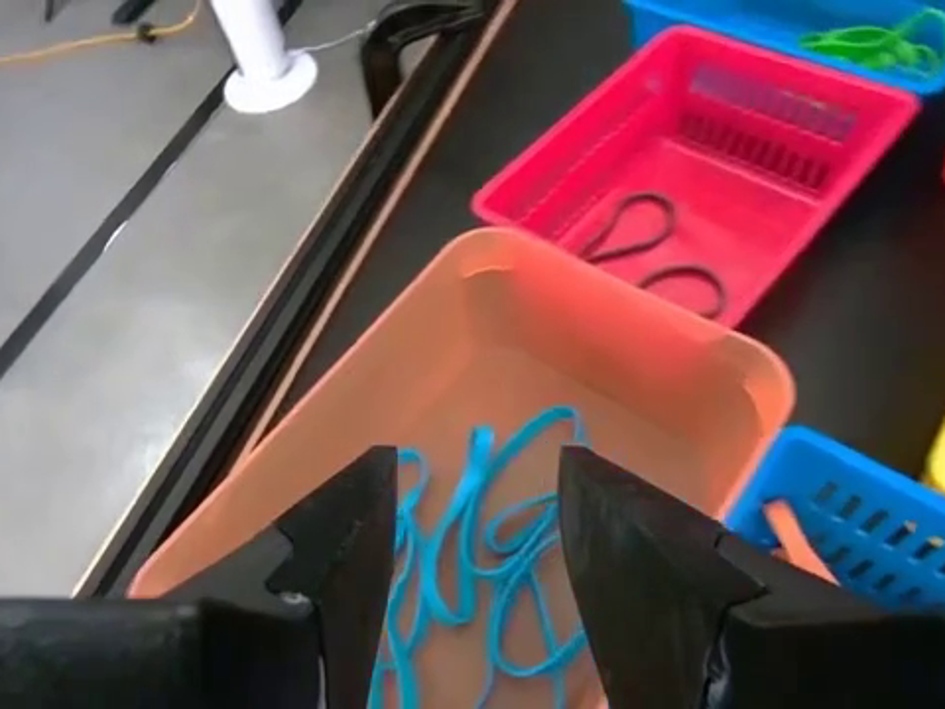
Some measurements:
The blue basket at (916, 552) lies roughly 16.4 centimeters from the fingertips.
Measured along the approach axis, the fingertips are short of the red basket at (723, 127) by 24.2 centimeters.
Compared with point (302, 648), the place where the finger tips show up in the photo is higher.
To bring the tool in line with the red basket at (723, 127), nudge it right.
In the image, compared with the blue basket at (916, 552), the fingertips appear higher.
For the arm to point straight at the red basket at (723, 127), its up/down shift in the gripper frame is 5.7 centimeters up.
